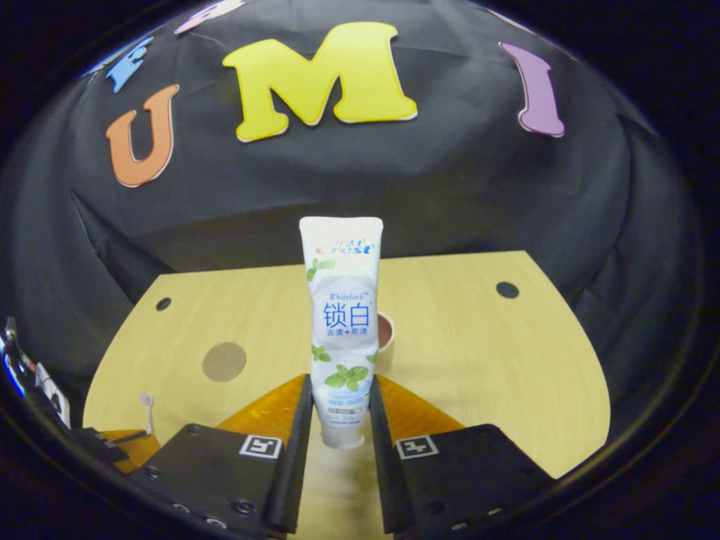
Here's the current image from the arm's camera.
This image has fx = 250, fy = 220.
(1) Wider than 1 centimetre? I mean the soft white toothpaste tube. Return JSON.
Solution: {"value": true}
(2) Depth estimate for the soft white toothpaste tube, please. Report lengths in cm. Return JSON.
Solution: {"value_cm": 12}
